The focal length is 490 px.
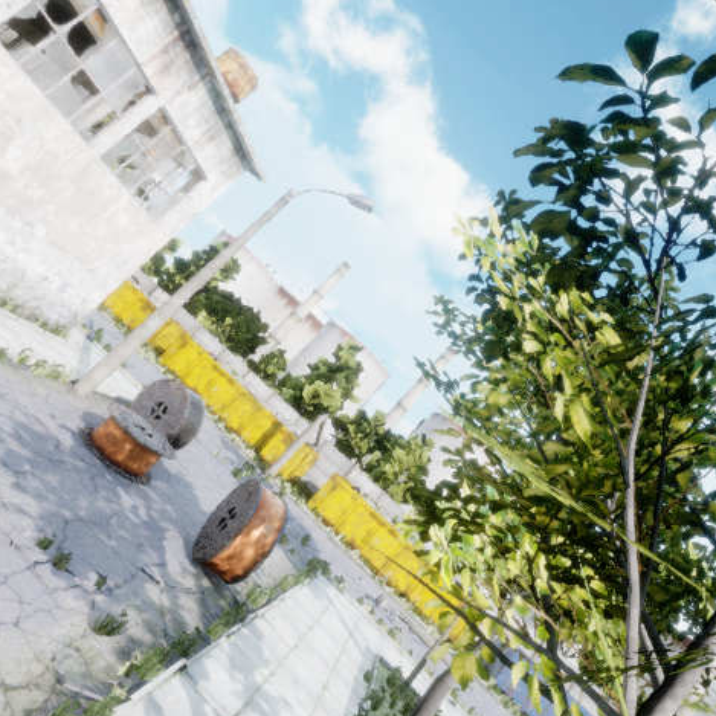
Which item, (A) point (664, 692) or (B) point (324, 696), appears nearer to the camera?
(A) point (664, 692)

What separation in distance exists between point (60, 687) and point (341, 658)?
28.4 feet

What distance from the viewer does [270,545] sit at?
10.5 m

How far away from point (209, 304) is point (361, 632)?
3483 centimetres

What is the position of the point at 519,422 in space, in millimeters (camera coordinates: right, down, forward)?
(1764, 697, 5188)

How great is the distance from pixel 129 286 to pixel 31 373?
24122 mm

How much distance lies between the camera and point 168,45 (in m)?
14.7

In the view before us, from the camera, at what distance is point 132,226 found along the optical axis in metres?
18.0

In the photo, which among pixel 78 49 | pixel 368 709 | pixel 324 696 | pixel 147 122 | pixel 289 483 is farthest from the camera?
pixel 289 483

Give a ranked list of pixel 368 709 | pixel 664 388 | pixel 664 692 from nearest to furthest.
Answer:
pixel 664 388 → pixel 664 692 → pixel 368 709

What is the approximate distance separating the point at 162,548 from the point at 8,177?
11.0 meters

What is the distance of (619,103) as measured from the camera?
1.66 meters

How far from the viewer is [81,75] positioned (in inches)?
888

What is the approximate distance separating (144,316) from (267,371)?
18.1m

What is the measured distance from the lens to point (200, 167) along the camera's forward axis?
18607 millimetres

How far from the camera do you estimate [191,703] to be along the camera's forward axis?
6.83 m

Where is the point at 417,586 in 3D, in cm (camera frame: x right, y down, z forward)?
(346, 1301, 2767)

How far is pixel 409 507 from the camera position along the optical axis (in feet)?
210

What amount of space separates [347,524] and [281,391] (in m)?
17.8

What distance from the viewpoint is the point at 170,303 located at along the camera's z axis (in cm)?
1523

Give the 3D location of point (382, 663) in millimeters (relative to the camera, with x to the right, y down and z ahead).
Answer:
(783, 9225, 14798)

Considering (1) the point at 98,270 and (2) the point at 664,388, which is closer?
(2) the point at 664,388
